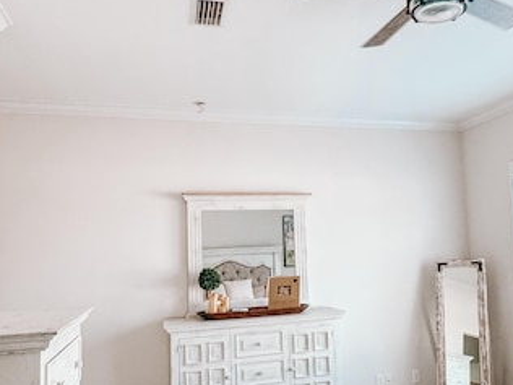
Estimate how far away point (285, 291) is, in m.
4.035
